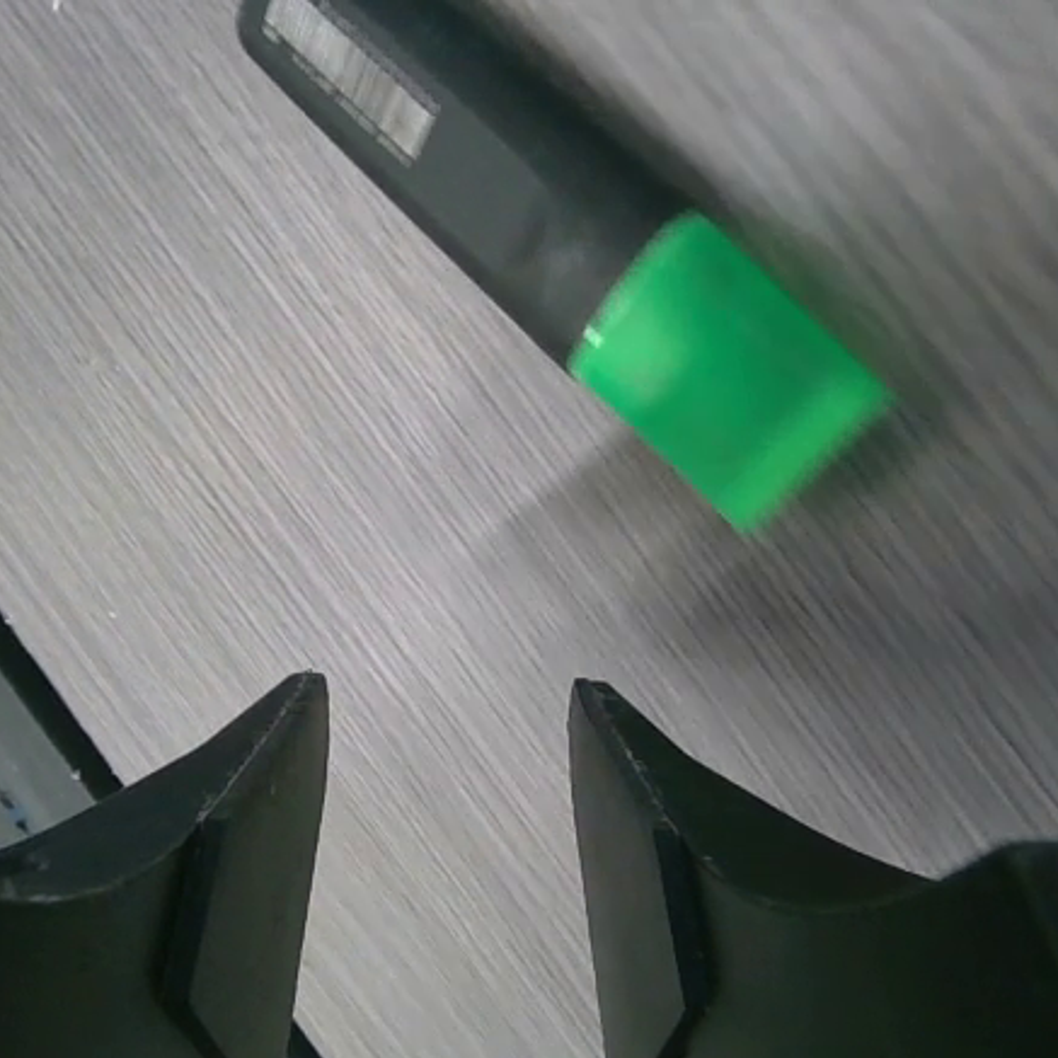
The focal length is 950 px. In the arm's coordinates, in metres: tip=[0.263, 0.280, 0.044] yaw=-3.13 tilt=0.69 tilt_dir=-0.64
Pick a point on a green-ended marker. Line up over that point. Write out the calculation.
Green-ended marker: at (635, 291)
Going straight down, the gripper lands at: (533, 622)
Error right in the image: about 0.023 m
Error up in the image: about 0.063 m
Image right, in the arm's axes = (cos(yaw), sin(yaw)) = (cos(-3.13), sin(-3.13)) = (-1.000, -0.012)
Image up, in the arm's axes = (-sin(yaw), cos(yaw)) = (0.012, -1.000)
Move = error right * image right + error up * image up = 0.023 * (-1.000, -0.012) + 0.063 * (0.012, -1.000) = (-0.022, -0.063) m
Goal = tip + move = (0.263, 0.280) + (-0.022, -0.063) = (0.241, 0.217) m
Length of the move = sqrt((-0.022)^2 + (-0.063)^2) = 0.067 m
Lined up already (within 0.02 m)? 0.067 >= 0.02, so no
